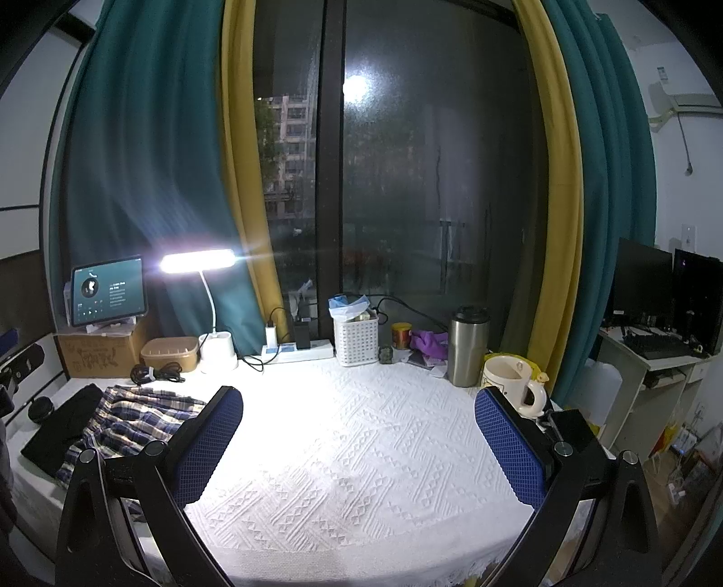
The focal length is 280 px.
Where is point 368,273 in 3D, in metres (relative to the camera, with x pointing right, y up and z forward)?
(0.029, 0.101, 0.769)

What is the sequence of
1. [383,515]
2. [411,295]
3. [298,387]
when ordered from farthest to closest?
[411,295], [298,387], [383,515]

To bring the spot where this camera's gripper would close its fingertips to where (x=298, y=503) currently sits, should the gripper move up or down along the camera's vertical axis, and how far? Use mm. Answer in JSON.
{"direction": "down", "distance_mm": 223}

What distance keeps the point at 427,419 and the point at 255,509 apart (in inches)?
13.08

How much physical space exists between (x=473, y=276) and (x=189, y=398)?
0.820 meters

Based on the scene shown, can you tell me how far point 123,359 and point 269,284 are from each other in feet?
1.484

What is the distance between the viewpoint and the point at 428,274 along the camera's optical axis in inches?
31.16

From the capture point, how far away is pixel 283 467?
363 mm

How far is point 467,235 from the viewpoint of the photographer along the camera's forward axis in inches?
30.33

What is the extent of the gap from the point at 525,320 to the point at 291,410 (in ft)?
2.395

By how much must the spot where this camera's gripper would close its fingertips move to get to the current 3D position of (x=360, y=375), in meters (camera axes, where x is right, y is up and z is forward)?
(0.003, -0.117, 0.513)

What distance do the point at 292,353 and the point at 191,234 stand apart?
0.395 metres

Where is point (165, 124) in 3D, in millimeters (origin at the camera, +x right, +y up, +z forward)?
(-480, 461, 447)

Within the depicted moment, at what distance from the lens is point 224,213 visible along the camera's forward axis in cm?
51.9

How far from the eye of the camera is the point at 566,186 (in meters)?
0.548

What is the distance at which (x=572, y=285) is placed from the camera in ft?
2.060

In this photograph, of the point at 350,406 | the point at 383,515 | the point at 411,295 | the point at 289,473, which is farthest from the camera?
the point at 411,295

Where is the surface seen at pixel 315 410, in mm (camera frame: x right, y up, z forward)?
(-83, -196, 509)

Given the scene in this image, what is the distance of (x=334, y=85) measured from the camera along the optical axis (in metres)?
0.592

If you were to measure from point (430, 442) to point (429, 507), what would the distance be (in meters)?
0.133

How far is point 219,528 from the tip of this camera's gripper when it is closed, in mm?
316

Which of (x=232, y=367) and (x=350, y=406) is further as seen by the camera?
(x=232, y=367)

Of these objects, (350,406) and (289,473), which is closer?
(289,473)

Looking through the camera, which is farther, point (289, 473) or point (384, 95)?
point (384, 95)

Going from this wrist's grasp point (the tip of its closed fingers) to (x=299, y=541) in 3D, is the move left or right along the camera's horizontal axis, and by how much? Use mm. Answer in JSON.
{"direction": "left", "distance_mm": 72}

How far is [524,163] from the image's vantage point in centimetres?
68.7

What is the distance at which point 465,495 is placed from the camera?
0.296 meters
